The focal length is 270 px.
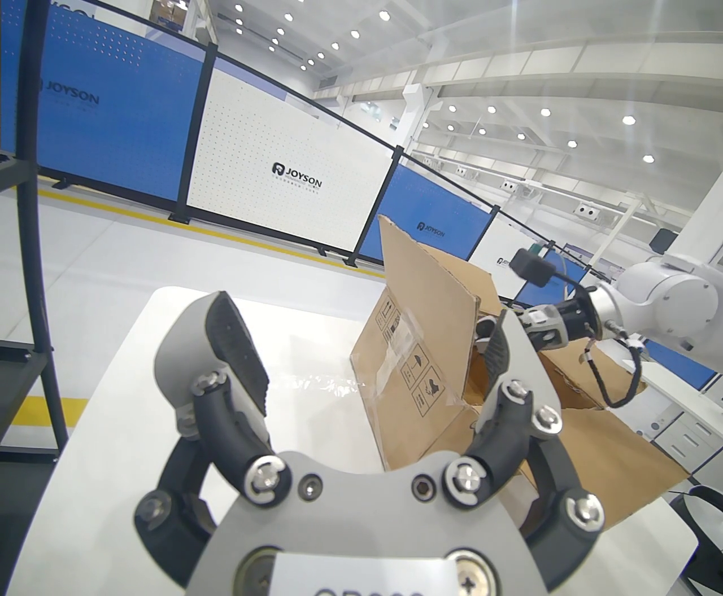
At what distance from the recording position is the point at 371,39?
664.2 centimetres

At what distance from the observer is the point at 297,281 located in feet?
6.472

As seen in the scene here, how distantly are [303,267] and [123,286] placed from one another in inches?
46.54

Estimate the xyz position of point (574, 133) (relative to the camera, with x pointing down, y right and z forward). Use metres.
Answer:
(-3.820, 4.722, 5.882)

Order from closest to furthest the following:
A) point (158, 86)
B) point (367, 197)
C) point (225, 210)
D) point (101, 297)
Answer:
point (101, 297) → point (158, 86) → point (225, 210) → point (367, 197)

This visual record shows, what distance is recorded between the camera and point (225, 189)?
1.989 metres

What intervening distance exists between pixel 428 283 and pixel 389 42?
9.006 metres

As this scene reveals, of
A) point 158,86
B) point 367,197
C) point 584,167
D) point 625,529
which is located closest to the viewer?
point 625,529

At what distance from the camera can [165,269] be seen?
1.437 m

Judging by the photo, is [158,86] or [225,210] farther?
[225,210]

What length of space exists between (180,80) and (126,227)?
0.965 m

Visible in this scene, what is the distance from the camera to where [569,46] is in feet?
14.765

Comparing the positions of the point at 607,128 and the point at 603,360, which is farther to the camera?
the point at 607,128

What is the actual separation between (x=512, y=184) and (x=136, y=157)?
25.065ft

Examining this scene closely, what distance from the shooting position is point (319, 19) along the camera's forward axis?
6.273 meters

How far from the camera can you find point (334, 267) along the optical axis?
2.466 metres

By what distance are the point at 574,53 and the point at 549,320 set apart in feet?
23.143

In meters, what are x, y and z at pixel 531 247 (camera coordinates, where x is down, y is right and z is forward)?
(-0.664, 2.112, 3.465)

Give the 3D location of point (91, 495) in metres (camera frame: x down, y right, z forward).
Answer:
(0.162, -0.229, 0.199)

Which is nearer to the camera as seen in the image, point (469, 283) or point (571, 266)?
point (469, 283)

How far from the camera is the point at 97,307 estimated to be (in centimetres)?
104.5

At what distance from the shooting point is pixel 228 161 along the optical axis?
74.70 inches

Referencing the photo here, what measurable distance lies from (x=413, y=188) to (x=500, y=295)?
2152mm
